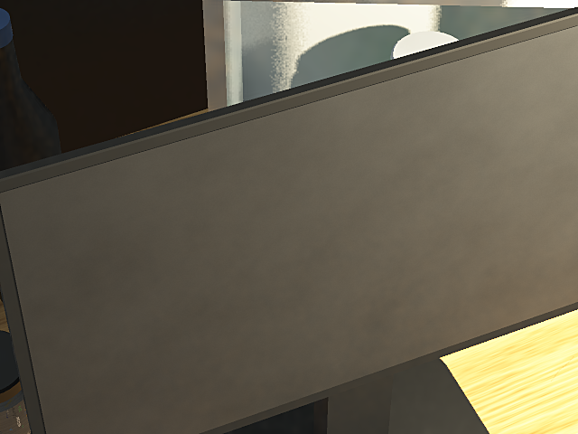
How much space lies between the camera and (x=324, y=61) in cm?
144.5

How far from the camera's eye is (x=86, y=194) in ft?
2.825

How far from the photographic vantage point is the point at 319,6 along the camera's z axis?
1397 millimetres

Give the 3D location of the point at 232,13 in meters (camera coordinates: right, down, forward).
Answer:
(-0.049, -0.176, 1.282)

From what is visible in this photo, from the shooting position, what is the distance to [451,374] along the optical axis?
4.125 ft

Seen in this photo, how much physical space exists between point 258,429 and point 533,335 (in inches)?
10.29

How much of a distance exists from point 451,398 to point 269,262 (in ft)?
1.083

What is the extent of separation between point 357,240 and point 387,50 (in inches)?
18.77

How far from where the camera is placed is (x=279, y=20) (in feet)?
4.628

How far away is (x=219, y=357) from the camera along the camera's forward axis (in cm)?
102.0

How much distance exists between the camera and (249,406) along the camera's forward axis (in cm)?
107.5

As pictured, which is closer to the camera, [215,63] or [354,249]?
[354,249]

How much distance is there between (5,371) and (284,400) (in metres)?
0.218

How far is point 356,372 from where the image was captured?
110.0cm

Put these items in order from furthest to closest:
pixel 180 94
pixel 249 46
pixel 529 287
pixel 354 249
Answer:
pixel 180 94, pixel 249 46, pixel 529 287, pixel 354 249

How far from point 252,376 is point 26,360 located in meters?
0.180

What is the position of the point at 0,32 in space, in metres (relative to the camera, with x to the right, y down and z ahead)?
(-0.217, -0.139, 1.117)

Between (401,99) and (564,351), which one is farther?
(564,351)

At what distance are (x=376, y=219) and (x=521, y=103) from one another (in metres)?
0.122

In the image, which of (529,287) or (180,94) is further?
(180,94)

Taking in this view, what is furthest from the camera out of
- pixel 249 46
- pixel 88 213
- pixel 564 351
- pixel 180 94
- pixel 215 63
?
pixel 180 94

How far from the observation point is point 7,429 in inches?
45.26

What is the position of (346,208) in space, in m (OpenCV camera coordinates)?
(0.037, -0.006, 0.965)
